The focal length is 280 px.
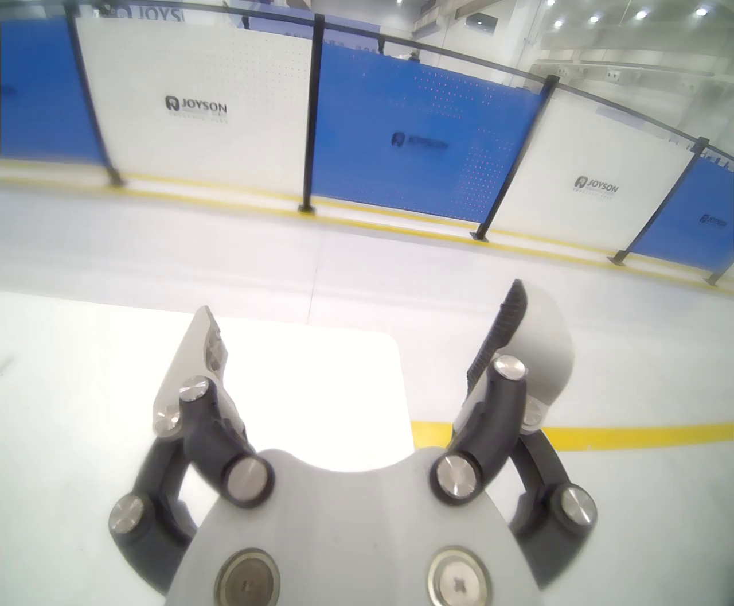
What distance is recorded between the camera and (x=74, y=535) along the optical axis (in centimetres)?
23.7

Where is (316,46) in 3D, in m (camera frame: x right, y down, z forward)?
(-0.238, -1.429, 1.544)

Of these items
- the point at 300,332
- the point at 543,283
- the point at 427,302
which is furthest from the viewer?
the point at 543,283

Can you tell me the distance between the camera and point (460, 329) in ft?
4.775

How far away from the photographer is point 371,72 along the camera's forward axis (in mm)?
1623

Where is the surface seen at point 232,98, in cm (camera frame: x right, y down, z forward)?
(-79.9, -122.9, 170.8)

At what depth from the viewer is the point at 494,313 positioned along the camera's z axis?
62.73 inches

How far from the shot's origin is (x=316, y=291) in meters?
1.486

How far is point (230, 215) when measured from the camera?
74.05 inches

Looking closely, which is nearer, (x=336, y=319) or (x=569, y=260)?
(x=336, y=319)

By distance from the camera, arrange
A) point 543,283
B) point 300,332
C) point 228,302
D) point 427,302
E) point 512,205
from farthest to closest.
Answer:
point 512,205 → point 543,283 → point 427,302 → point 228,302 → point 300,332

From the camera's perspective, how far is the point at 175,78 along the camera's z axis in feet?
5.348

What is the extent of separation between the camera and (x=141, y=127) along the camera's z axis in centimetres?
181.3

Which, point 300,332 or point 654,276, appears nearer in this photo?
point 300,332

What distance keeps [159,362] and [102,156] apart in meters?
2.480

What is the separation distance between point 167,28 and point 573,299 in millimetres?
3050

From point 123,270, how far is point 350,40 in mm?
1809

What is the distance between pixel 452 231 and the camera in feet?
7.256

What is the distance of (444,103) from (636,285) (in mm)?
2127

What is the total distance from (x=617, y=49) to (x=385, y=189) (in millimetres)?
2156

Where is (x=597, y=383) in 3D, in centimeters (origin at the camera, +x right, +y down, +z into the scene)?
(123.2, 47.2, 133.9)

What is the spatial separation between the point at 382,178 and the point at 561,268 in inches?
61.66

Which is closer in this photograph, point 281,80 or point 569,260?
point 281,80
